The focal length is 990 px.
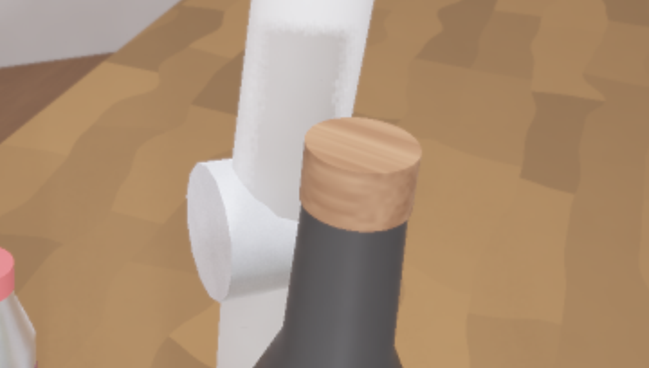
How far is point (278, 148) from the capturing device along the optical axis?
40.2cm

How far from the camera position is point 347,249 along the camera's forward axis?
0.847ft

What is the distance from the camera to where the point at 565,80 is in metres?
1.07

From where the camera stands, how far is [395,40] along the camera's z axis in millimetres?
1125

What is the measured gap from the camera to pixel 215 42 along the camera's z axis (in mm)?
1074

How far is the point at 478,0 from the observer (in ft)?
4.15
